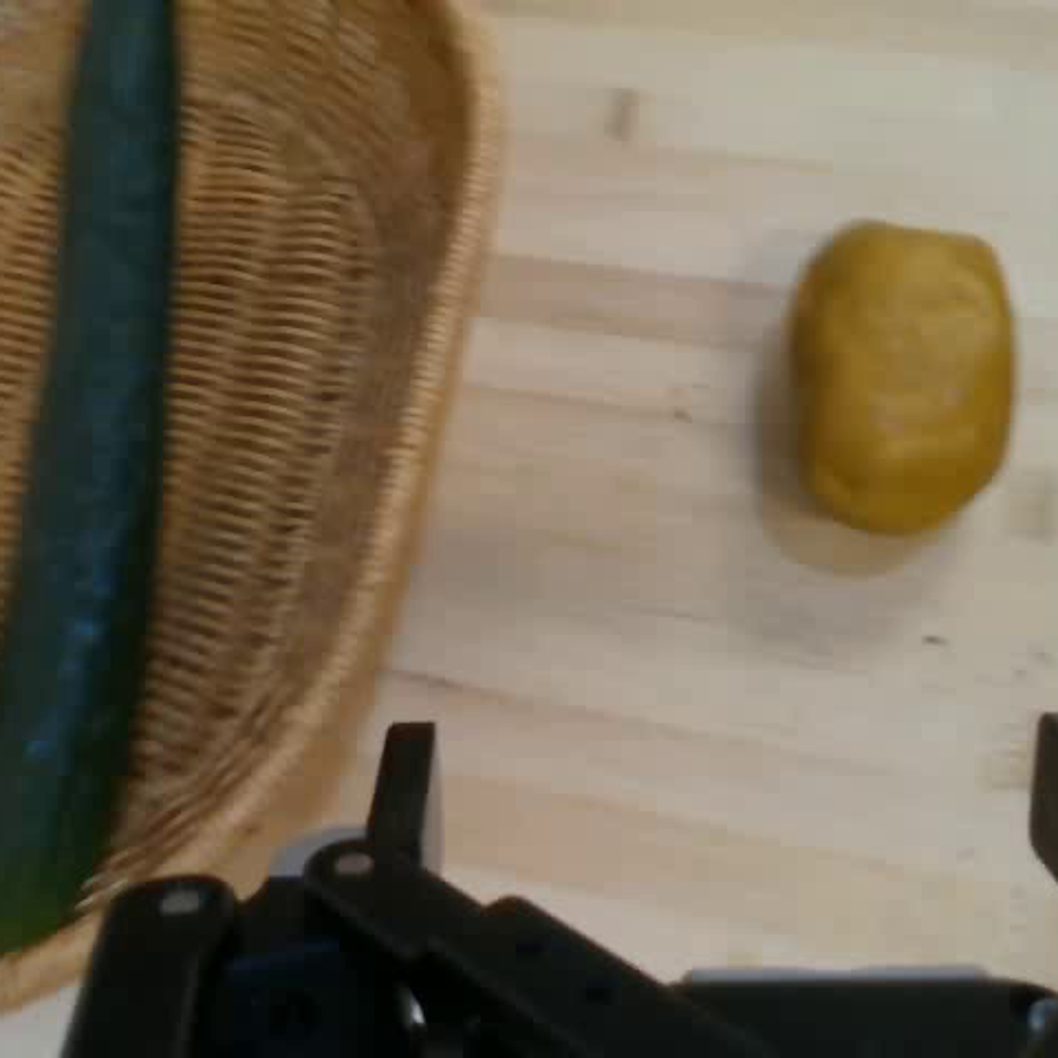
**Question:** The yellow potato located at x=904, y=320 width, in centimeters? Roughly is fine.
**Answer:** 5 centimeters.

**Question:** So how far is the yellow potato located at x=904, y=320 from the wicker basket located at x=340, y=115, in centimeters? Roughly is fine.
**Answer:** 21 centimeters.

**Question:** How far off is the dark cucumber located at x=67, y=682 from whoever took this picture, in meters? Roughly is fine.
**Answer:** 0.34 meters.

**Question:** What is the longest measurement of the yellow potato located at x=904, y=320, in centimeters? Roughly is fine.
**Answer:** 8 centimeters.

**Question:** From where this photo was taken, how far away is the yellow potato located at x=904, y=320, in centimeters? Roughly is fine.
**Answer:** 34 centimeters.

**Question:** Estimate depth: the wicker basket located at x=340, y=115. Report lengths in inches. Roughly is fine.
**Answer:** 18 inches.

